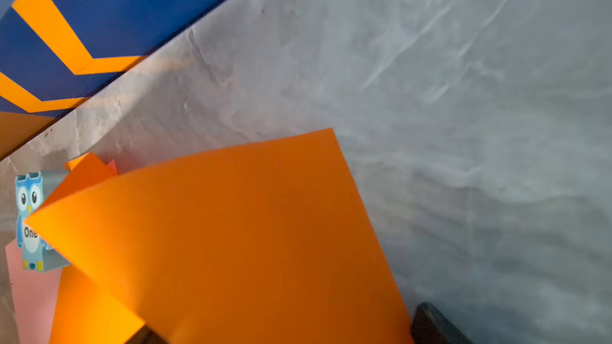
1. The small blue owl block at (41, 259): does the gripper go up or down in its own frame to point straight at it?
down
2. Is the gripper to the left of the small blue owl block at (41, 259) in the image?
no
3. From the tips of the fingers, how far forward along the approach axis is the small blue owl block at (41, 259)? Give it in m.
0.092 m
